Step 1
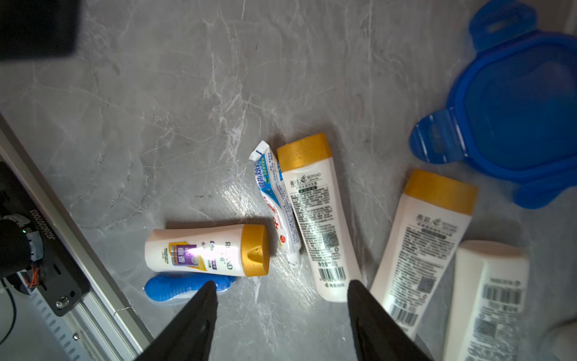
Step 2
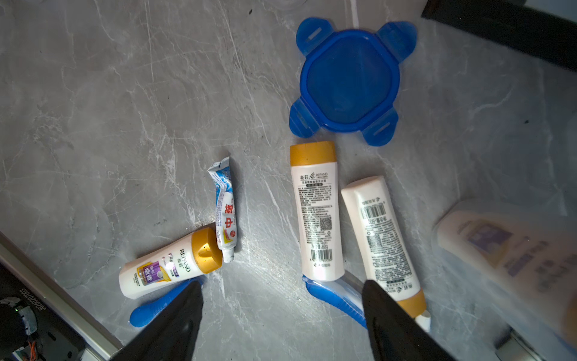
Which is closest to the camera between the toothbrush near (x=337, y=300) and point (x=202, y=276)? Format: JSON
{"answer": "toothbrush near (x=337, y=300)"}

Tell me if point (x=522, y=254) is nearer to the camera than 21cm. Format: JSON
{"answer": true}

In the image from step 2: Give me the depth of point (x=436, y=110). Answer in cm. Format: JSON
{"answer_cm": 18.1}

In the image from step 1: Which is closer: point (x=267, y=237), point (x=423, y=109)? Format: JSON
{"answer": "point (x=423, y=109)"}

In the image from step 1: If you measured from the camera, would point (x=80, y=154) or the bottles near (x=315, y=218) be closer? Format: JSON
{"answer": "bottles near (x=315, y=218)"}

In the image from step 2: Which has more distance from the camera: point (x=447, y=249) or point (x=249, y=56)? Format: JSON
{"answer": "point (x=249, y=56)"}

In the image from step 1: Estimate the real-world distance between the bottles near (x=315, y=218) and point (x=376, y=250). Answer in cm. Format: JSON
{"answer_cm": 6.4}

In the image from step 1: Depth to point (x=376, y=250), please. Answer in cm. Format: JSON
{"answer_cm": 16.8}

